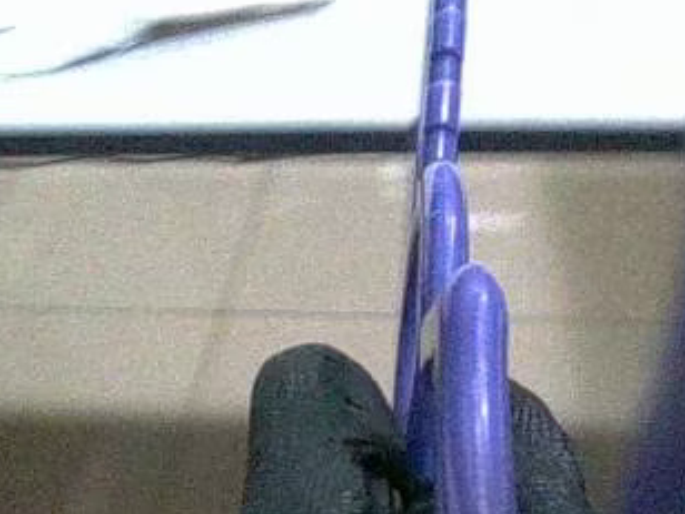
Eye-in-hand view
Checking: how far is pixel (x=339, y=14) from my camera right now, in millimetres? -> 460mm
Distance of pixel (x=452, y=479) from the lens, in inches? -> 2.7in
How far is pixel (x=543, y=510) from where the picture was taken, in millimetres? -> 68mm
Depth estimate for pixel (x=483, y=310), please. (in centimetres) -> 7.9cm
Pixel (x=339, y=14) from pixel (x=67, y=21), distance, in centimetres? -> 13.0cm
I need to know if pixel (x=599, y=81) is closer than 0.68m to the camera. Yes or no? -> yes
